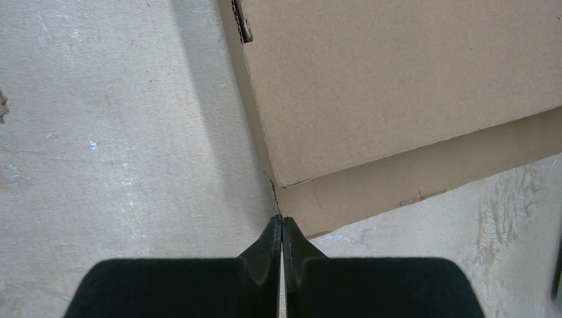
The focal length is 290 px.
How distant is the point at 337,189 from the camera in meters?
0.193

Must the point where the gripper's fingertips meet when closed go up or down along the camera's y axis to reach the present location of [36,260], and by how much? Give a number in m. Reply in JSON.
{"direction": "down", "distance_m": 0.030}

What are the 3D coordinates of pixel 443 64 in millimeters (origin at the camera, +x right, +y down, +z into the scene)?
(72, -45, 130)

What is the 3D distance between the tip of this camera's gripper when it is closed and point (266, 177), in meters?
0.043

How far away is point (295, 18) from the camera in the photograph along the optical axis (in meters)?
0.114

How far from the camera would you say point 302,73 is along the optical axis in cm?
11.8

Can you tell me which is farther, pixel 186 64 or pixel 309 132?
pixel 186 64

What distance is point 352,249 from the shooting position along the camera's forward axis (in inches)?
8.25

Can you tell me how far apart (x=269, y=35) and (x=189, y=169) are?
0.321 feet

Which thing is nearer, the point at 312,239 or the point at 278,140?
the point at 278,140

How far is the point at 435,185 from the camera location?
20.9cm

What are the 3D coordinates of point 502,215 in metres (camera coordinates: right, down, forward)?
(0.178, 0.043, 0.235)

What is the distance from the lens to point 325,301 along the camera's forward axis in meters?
0.031

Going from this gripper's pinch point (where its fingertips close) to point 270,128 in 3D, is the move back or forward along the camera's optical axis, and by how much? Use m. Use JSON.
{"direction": "back", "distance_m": 0.030}

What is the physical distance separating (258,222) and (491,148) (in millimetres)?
183

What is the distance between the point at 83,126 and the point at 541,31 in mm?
242

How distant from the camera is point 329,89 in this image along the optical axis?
0.121 metres

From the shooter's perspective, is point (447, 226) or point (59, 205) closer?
point (59, 205)

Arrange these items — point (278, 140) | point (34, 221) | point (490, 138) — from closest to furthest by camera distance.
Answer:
1. point (278, 140)
2. point (34, 221)
3. point (490, 138)

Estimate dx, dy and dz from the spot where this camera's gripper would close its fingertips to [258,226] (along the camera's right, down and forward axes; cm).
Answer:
(-1.6, 1.6, 4.3)

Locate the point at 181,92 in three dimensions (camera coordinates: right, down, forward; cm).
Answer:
(-6.1, -4.1, 16.7)

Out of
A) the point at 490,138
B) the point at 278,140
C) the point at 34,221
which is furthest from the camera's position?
the point at 490,138

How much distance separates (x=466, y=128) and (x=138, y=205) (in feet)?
0.605

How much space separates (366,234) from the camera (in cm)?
21.0

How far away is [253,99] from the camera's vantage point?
117 millimetres

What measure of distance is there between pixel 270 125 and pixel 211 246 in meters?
0.107
